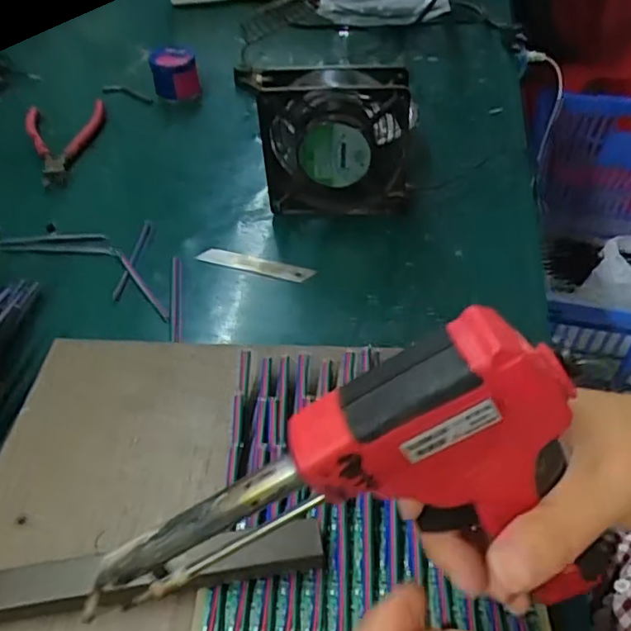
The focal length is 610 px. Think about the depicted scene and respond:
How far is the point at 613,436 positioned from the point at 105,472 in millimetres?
266

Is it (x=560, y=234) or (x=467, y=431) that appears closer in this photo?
(x=467, y=431)

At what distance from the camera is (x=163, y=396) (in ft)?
1.262

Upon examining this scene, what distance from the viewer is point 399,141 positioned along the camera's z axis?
56.1cm

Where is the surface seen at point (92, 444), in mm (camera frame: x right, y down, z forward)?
(-133, 77, 366)

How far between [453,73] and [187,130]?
31.1 centimetres

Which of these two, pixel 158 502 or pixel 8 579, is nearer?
pixel 8 579

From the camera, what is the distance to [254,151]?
610 mm

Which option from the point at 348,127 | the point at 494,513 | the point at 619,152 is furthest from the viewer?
the point at 619,152

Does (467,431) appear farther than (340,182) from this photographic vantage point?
No

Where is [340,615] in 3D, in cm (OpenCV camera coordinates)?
(1.2, 14.3, 29.2)

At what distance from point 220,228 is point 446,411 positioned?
39.0 cm

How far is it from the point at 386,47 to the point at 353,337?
457mm

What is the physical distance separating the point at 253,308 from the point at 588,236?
124.0cm

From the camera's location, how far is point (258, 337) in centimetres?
46.0

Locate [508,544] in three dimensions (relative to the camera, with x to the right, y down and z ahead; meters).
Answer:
(0.068, 0.081, 0.216)

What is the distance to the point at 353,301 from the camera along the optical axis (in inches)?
18.88

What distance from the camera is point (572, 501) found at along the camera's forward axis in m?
0.216

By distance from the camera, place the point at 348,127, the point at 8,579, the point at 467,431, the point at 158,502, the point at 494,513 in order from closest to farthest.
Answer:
the point at 467,431, the point at 494,513, the point at 8,579, the point at 158,502, the point at 348,127

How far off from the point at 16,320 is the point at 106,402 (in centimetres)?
14.0

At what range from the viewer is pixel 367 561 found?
12.05 inches

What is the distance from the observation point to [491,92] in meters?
0.688

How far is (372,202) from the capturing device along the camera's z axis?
1.775 ft
